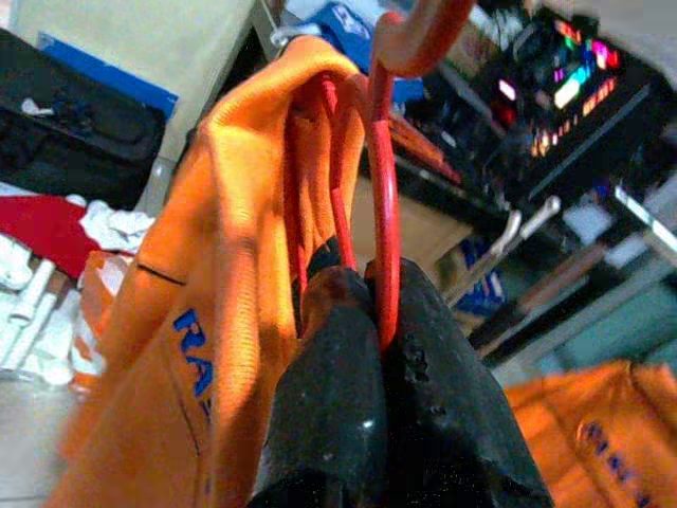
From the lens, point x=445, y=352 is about 65 mm away.
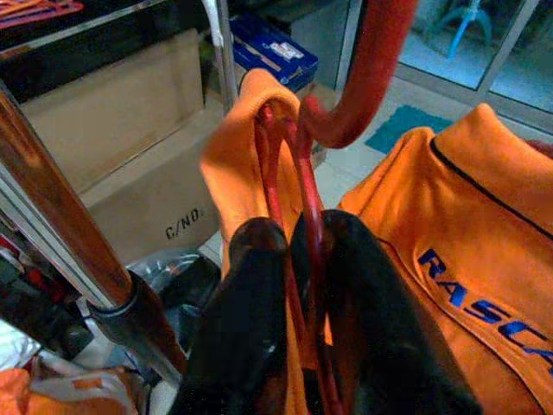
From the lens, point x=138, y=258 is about 860 mm away.
